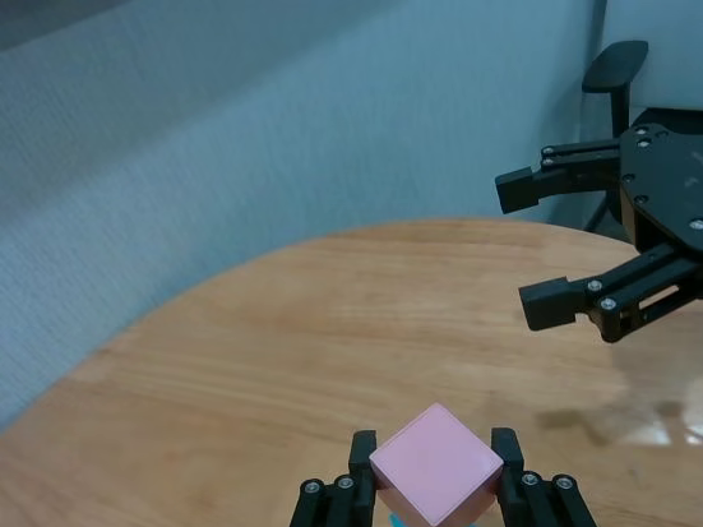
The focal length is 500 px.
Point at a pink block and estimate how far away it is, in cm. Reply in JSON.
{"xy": [435, 466], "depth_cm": 14.9}
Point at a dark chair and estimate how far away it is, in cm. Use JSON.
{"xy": [621, 65], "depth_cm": 98.1}
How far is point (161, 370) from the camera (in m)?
0.386
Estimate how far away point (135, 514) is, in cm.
29.9
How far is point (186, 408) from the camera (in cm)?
35.2
